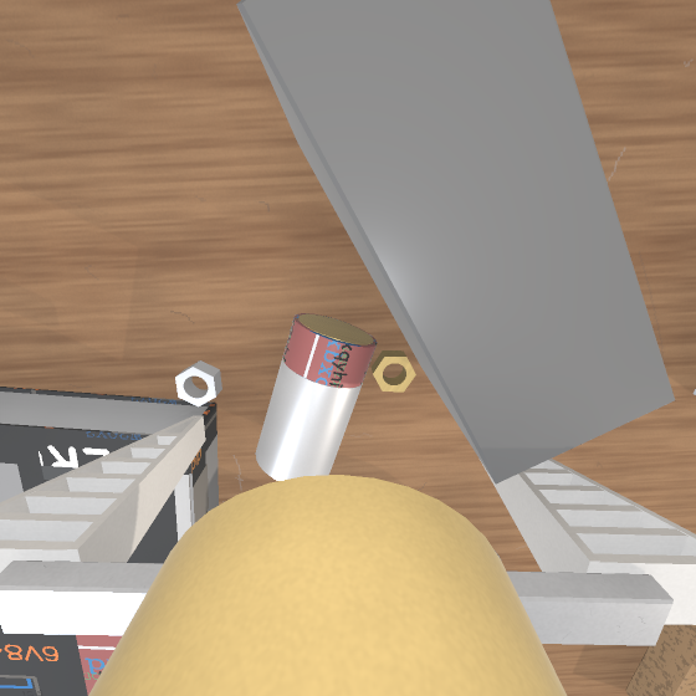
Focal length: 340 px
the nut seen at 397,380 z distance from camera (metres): 0.151
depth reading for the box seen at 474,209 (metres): 0.060
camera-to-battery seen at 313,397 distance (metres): 0.121
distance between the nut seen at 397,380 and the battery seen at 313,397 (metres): 0.045
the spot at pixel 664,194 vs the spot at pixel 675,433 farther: spot at pixel 675,433
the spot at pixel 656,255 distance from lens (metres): 0.141
